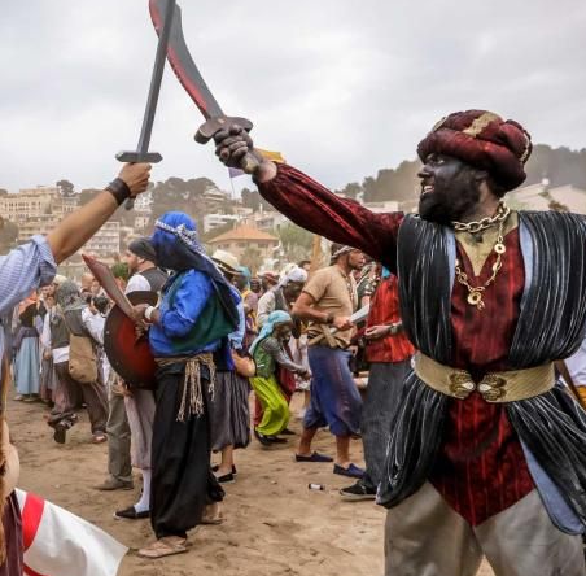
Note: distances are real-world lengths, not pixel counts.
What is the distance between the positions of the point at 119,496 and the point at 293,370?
258 cm

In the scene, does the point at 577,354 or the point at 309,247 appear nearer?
the point at 577,354

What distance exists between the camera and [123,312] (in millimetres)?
4612

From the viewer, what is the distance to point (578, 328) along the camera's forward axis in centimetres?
233

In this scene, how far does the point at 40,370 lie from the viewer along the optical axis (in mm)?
10824

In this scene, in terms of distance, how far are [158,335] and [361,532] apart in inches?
76.1

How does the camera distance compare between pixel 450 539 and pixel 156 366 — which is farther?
pixel 156 366

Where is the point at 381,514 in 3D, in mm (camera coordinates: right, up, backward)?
(655, -1671, -4898)

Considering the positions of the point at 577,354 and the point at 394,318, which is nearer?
the point at 577,354

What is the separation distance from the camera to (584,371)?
13.2 feet

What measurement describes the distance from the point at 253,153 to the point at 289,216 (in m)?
0.26

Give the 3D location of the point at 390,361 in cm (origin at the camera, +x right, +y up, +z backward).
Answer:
(77, -58, -529)

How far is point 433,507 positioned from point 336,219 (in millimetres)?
1147

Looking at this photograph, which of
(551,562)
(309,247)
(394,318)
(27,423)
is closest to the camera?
(551,562)

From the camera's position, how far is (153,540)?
4453 mm

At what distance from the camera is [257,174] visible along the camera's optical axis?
243 cm

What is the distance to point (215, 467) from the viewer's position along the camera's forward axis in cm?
608

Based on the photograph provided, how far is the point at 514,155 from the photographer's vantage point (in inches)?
97.0

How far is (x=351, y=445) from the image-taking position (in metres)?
7.48

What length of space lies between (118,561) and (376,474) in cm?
258

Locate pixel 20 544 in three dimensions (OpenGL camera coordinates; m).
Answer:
(-1.07, -1.00, -2.54)

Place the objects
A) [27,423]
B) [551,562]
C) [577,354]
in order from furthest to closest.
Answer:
1. [27,423]
2. [577,354]
3. [551,562]

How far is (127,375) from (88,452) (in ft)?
9.64
